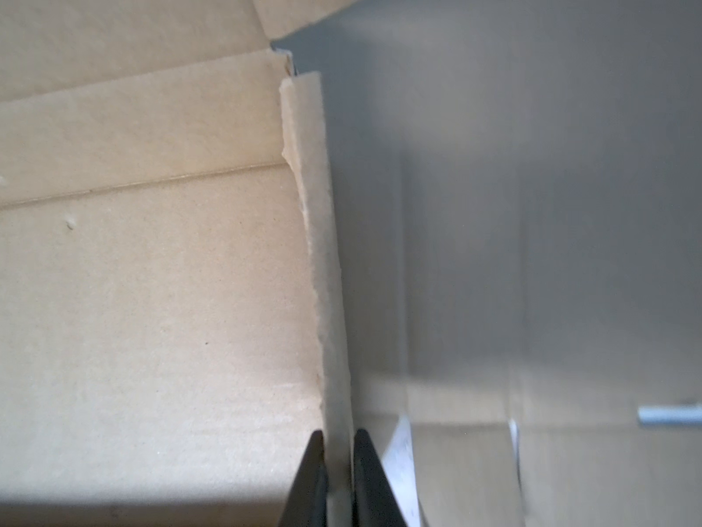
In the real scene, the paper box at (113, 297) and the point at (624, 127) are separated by 25 cm, point to point.
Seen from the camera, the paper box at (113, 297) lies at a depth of 14 cm.
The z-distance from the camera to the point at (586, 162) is 14 cm.
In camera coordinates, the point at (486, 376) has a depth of 14 cm.
